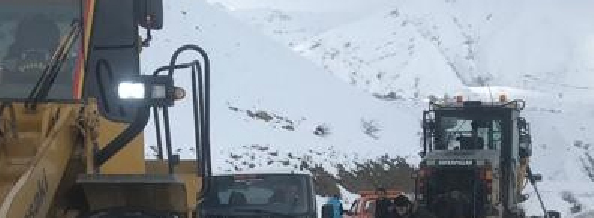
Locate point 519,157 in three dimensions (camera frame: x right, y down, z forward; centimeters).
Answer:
(335, 74, 1815)

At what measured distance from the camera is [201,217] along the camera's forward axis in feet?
25.6

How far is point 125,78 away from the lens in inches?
263

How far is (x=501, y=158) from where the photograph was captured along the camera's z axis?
17541 millimetres

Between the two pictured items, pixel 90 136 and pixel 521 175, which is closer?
pixel 90 136

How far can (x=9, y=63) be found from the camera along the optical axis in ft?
22.7

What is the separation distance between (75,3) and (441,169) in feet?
33.4

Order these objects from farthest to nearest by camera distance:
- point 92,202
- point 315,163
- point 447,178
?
1. point 315,163
2. point 447,178
3. point 92,202

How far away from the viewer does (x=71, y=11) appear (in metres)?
7.04

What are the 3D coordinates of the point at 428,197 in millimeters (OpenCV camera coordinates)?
(1833, 1257, 16651)

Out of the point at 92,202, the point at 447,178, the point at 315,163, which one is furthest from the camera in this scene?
the point at 315,163

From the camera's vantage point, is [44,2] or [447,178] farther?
[447,178]

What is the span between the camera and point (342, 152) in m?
44.4

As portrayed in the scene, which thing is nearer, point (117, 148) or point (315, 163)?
point (117, 148)

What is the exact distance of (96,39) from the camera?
7.14 m

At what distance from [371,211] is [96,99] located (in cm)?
1880

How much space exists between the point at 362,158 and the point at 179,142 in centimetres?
1327

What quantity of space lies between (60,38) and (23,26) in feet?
0.85

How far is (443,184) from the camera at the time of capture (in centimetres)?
1656

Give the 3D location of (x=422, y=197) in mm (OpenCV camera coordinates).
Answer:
(1761, 1265, 16751)

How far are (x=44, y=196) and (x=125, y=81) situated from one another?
816mm

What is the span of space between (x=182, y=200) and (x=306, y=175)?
799cm

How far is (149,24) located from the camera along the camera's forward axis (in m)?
7.37
